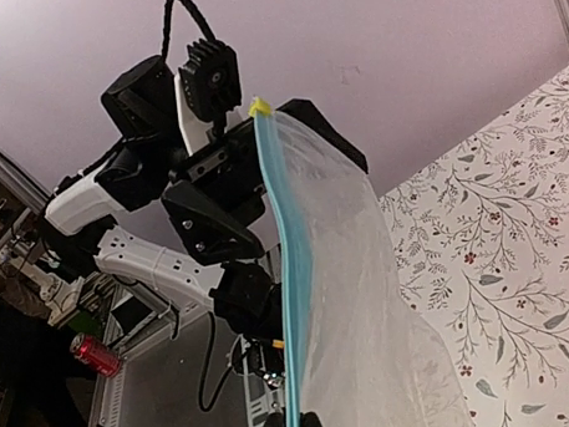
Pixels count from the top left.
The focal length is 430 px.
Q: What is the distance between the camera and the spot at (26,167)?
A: It's 67.0 centimeters away.
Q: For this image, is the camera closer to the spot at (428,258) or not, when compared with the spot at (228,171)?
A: no
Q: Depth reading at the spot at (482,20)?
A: Close to 64.6 centimeters.
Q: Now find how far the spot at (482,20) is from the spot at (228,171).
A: The distance is about 59.9 centimeters.
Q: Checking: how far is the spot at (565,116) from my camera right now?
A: About 57.9 centimeters.
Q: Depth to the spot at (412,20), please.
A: Close to 63.7 centimeters.
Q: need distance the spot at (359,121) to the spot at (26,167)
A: 60.4 centimeters
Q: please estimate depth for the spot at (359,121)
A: Somewhere near 72.2 centimeters.
